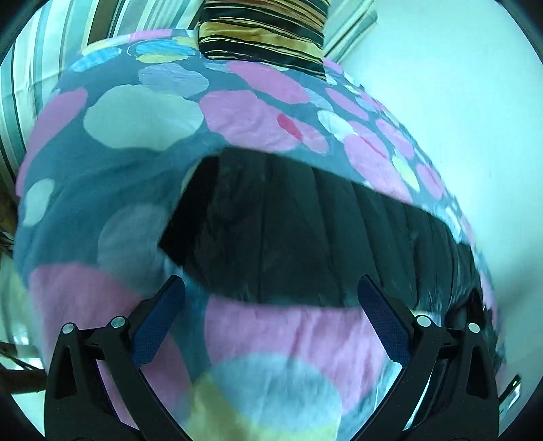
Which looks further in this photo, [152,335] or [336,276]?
[336,276]

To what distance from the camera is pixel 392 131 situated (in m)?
0.507

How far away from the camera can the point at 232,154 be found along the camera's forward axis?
13.6 centimetres

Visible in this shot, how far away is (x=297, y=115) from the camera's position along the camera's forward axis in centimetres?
27.6

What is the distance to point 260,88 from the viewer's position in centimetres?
28.1

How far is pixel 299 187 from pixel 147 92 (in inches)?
6.90

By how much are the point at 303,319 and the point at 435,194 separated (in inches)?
21.39

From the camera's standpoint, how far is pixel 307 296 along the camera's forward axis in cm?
11.3

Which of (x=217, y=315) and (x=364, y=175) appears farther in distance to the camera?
(x=364, y=175)

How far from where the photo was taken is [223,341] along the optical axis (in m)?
0.093

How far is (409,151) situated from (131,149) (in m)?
0.639

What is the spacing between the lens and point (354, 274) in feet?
0.437

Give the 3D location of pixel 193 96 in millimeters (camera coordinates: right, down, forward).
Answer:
(-83, -130, 182)

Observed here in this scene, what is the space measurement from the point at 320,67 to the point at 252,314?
0.650 metres

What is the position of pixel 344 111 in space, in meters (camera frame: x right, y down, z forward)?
(0.162, -0.242, 0.404)

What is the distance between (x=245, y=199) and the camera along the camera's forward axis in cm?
12.3

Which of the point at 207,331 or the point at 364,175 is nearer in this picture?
the point at 207,331
